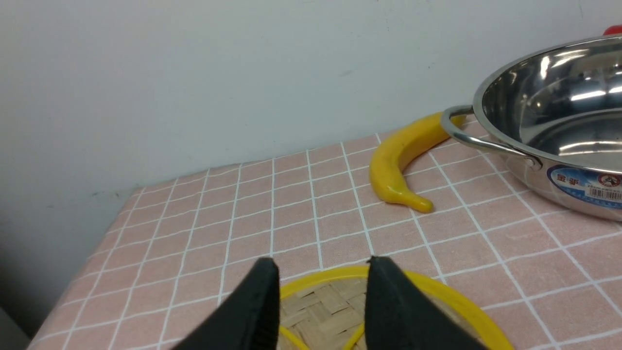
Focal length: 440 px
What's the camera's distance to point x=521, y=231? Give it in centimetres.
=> 36.3 centimetres from the camera.
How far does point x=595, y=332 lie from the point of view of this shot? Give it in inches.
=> I'd say 10.8 inches.
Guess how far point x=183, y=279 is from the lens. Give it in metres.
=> About 0.421 metres from the camera.
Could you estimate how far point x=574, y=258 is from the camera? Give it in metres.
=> Its depth is about 0.326 metres.
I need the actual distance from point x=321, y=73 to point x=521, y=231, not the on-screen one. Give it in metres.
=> Roughly 0.301 metres in a straight line.
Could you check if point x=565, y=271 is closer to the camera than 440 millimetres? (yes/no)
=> Yes
